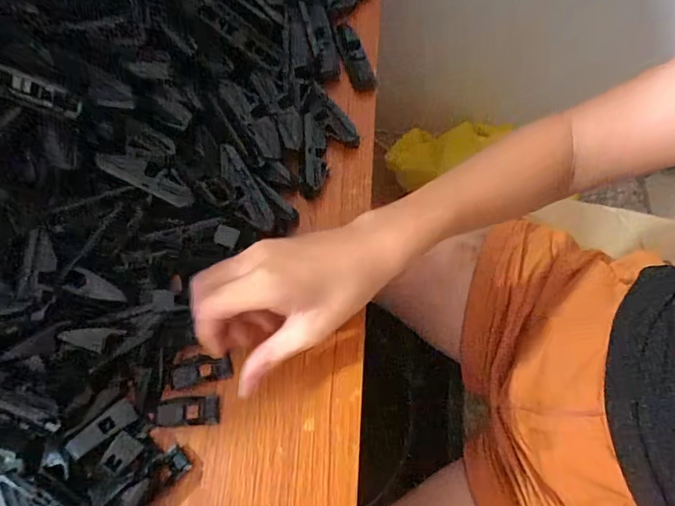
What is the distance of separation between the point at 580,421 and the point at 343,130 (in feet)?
1.08

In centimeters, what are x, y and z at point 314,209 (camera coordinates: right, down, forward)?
(-1.9, -3.5, 36.5)

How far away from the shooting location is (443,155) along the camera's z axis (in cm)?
94.1

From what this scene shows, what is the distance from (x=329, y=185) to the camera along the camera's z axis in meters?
0.37

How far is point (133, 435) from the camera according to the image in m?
0.29

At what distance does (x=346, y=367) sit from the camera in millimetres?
312

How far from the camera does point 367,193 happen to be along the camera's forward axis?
1.230 feet

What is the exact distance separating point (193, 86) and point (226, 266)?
16.0cm

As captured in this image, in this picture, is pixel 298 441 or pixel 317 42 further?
pixel 317 42

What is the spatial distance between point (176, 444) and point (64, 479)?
0.06 metres

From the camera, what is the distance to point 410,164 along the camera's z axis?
937 mm

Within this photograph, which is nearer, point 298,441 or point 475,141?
point 298,441

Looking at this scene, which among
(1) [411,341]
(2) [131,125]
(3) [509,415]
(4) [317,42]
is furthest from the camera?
(1) [411,341]

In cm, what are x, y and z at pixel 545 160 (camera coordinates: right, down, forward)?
(15.1, -6.7, 32.8)

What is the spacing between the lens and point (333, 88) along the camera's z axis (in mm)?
385

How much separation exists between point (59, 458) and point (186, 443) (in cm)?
7.3

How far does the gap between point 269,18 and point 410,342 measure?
407 millimetres

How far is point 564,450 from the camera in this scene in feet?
1.31

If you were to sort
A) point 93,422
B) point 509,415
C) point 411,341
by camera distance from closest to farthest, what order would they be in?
point 93,422, point 509,415, point 411,341

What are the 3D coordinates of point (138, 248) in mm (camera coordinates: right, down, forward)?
(-141, -3, 318)

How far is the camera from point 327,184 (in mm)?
366

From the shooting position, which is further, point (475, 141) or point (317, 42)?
point (475, 141)

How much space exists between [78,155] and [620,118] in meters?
0.36
